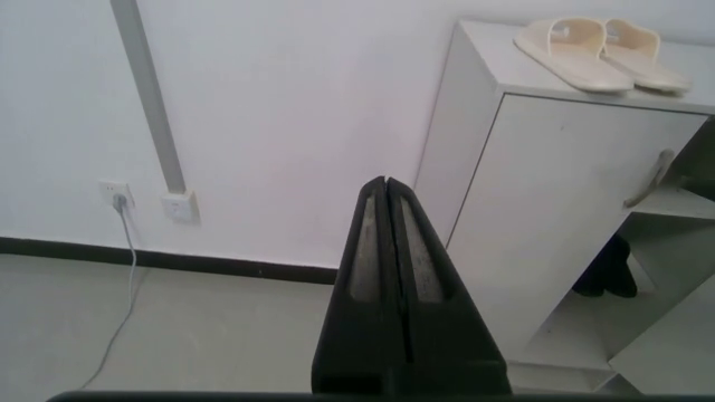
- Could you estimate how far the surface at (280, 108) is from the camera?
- It's roughly 60.6 cm from the lens.
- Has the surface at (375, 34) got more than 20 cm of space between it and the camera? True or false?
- true
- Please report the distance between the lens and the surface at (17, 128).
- Maybe 63.9 cm.
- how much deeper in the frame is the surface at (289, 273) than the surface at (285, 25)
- The gap is 31.6 cm.
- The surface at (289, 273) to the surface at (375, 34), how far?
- About 54.8 cm, straight-line.
